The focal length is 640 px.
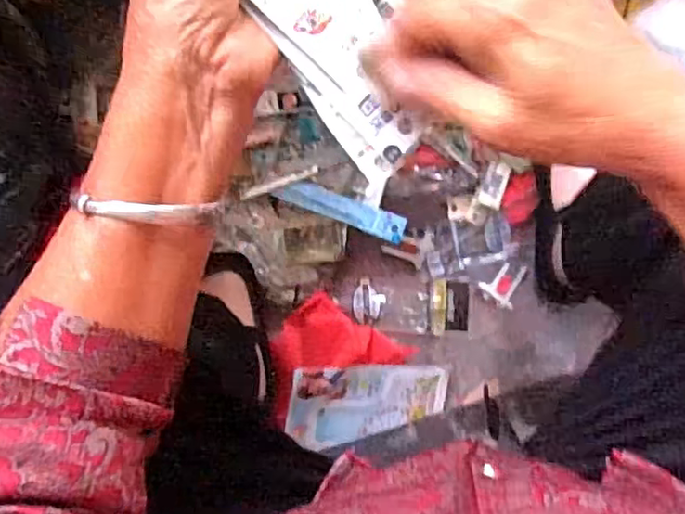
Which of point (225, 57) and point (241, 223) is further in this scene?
point (241, 223)

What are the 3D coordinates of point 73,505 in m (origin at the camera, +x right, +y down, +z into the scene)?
(-0.100, 0.092, 0.244)

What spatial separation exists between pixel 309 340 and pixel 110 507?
0.447m

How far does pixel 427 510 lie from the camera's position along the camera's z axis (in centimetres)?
26.8

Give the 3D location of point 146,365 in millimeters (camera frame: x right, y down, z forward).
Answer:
(-80, 43, 261)

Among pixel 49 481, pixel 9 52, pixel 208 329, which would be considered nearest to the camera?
pixel 49 481

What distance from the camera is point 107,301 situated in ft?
0.815

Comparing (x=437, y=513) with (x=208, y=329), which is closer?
(x=437, y=513)

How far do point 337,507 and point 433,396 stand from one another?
1.509 feet

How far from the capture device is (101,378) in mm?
250

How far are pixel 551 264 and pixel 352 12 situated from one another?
0.462 metres

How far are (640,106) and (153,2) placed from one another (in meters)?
0.186

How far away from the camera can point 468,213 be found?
2.356 feet

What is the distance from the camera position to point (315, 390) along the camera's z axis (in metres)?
0.666

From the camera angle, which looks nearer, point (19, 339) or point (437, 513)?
point (19, 339)

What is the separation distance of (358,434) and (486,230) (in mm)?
267

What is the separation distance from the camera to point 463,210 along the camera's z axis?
2.352 ft

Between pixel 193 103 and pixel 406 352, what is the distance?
49.2 cm

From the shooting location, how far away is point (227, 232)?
27.52 inches

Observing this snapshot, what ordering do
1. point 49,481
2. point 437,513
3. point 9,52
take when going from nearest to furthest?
point 49,481 < point 437,513 < point 9,52

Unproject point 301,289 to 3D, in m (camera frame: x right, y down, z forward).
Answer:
(-0.046, 0.034, 0.711)

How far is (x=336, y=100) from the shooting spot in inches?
11.01

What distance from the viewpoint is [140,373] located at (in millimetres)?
260
